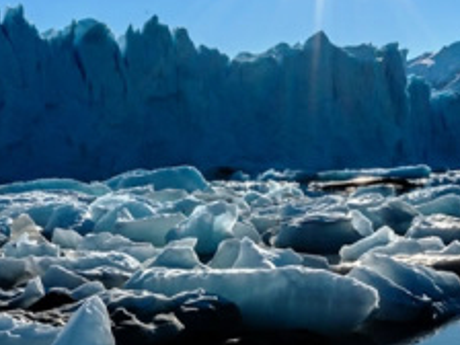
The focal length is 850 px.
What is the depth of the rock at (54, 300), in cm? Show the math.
Edge pixels: (27, 309), (73, 297)
True span ≈ 30.2 cm
Span in the image = √((73 − 27)² + (309 − 297)²) = 48 px
Distance = focal length × true span ÷ span in the image = 850 × 30.2 ÷ 48 = 534.8 cm
